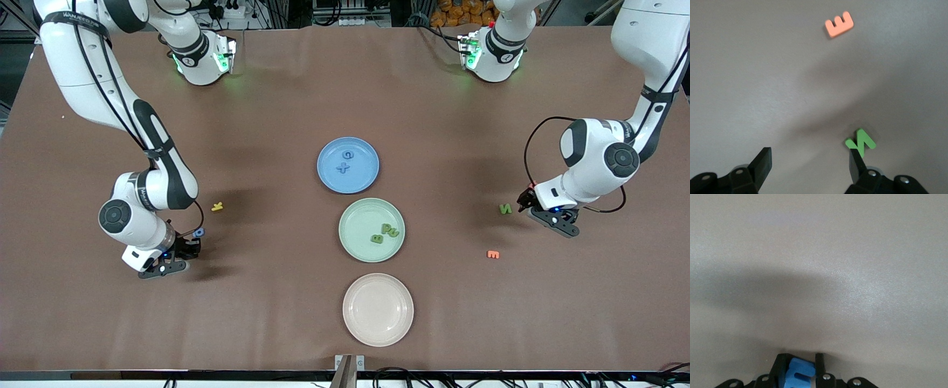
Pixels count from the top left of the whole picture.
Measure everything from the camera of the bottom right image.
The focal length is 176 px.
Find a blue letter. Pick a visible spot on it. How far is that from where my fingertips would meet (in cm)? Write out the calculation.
Where the fingertips would meet: at (800, 363), depth ≈ 16.4 cm
Blue letter: at (798, 382), depth ≈ 14.3 cm
Ahead = object depth - fingertip depth = 14.3 - 16.4 = -2.1 cm
Right of the fingertips ≈ 0.0 cm
Down from the fingertips ≈ 0.8 cm
Straight-line distance = √(ahead² + right² + down²) = √((-2.1)² + 0.0² + 0.8²) = 2.2 cm
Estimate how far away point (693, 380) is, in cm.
15.7
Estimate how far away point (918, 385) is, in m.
0.158
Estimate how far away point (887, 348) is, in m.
0.156
